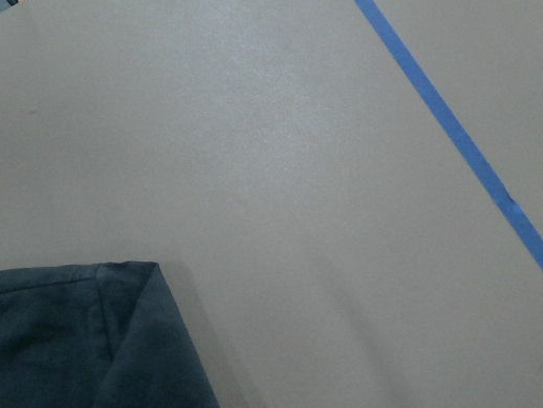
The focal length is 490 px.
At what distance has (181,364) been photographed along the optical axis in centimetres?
23.2

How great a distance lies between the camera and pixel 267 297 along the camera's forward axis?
265 mm

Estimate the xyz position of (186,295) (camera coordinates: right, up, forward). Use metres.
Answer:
(-0.047, -0.051, 0.268)

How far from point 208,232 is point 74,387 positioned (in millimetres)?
108

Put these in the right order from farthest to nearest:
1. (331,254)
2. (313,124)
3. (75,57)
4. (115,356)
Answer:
1. (75,57)
2. (313,124)
3. (331,254)
4. (115,356)

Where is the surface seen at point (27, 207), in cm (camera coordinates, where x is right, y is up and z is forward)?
(-14.5, -0.2, 28.7)

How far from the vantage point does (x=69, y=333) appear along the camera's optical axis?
260mm

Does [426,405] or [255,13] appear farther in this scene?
[255,13]

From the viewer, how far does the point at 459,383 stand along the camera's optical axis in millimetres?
248

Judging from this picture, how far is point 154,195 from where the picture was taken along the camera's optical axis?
285mm

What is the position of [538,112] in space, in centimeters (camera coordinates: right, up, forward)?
(15.4, 5.3, 28.6)

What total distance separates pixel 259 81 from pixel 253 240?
0.100 m

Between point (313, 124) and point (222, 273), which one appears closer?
point (222, 273)

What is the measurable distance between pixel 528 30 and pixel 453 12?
4.5 centimetres

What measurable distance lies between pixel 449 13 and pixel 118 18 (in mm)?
210

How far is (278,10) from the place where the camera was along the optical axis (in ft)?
1.034

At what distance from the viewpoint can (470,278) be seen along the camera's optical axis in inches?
10.32

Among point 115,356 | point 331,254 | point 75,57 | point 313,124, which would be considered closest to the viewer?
point 115,356

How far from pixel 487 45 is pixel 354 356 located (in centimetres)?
20.1

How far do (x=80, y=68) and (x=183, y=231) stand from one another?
12.9 cm

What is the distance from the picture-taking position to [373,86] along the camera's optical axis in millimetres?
297

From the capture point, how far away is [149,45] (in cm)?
31.3

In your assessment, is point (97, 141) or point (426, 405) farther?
point (97, 141)
